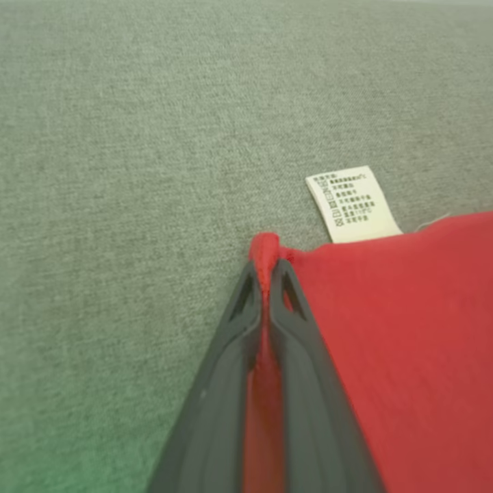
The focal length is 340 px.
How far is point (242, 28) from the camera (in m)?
0.16
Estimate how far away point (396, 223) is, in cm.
11.8
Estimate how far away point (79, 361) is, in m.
0.08
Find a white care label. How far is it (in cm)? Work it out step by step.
Position in the image: (353, 203)
Opposite edges: (337, 170), (368, 239)
Size in the image = sqrt((368 - 337)^2 + (239 - 170)^2) = 76 px
Real size: about 2.8 cm
Distance from the camera = focal length * real size / size in the image = 340 * 2.8 / 76 = 12.5 cm
